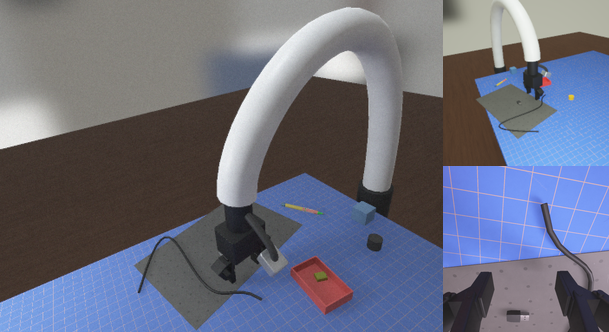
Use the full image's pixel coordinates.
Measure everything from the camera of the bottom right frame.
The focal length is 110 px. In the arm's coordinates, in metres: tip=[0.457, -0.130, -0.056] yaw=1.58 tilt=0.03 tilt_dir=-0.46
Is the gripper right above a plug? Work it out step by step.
Plug: at (517, 316)
Where the gripper would land: (524, 270)
Offset right in the picture ≈ -0.011 m
Offset up in the picture ≈ -0.072 m
Picture right, in the arm's axes = (cos(yaw), sin(yaw)) = (cos(1.58), sin(1.58)) = (-0.009, 1.000)
Picture up, in the arm's axes = (-sin(yaw), cos(yaw)) = (-1.000, -0.009)
Move = offset right × picture right + offset up × picture up = -0.011 × (-0.009, 1.000) + (-0.072) × (-1.000, -0.009) = (0.072, -0.010) m
Goal = tip + move = (0.457, -0.130) + (0.072, -0.010) = (0.529, -0.140) m
Distance to move = √(0.072² + (-0.010)²) = 0.073 m
Lined up (within 0.02 m)? 0.073 ≥ 0.02, so no
